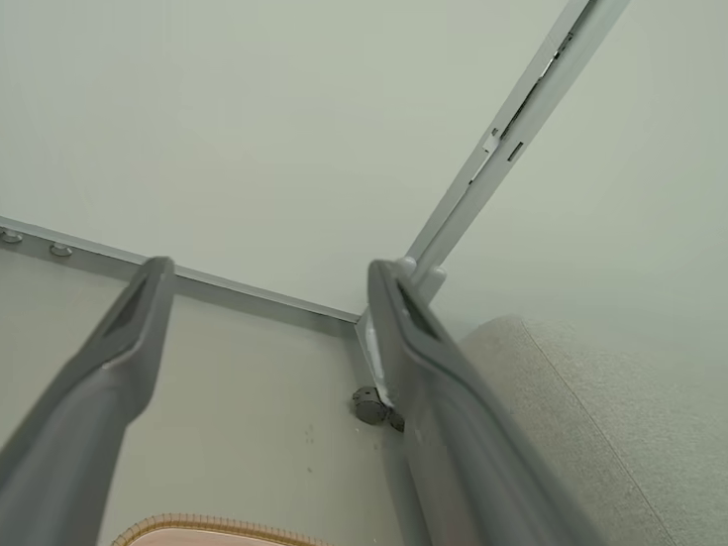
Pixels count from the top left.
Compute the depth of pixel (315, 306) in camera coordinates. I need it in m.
0.942 m.
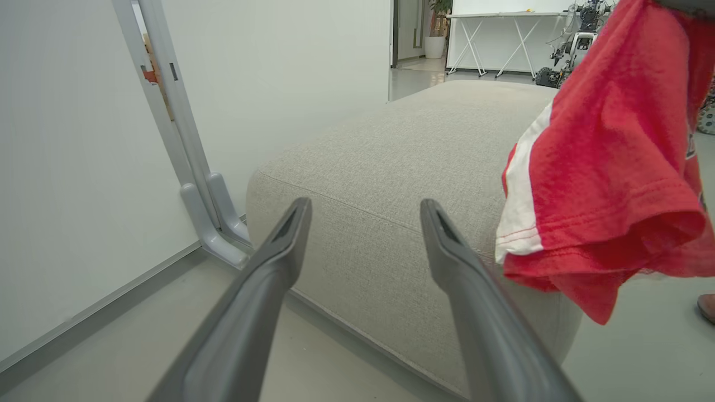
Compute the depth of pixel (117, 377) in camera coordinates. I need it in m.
0.486 m.
